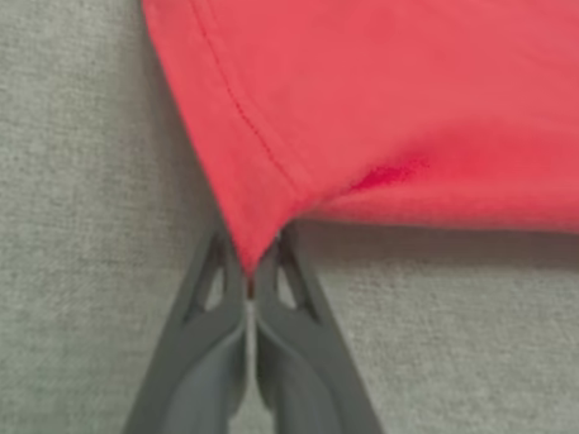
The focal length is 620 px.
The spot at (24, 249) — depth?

120 millimetres

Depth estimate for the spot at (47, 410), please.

107 millimetres

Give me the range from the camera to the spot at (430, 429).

138 millimetres

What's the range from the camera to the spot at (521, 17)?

273 millimetres

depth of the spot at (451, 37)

231 millimetres

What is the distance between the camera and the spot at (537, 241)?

190 millimetres

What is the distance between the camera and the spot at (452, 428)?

141 millimetres

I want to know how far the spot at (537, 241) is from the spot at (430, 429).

79 millimetres

